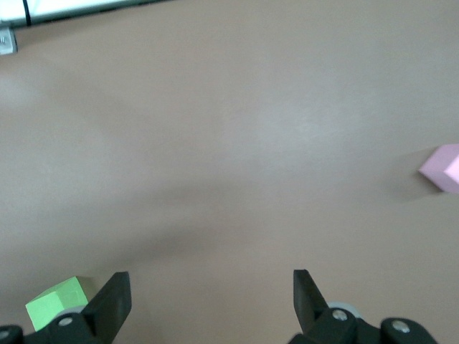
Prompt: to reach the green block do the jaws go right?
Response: No

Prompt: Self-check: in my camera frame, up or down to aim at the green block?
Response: down

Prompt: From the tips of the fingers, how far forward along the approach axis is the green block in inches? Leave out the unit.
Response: 11.4

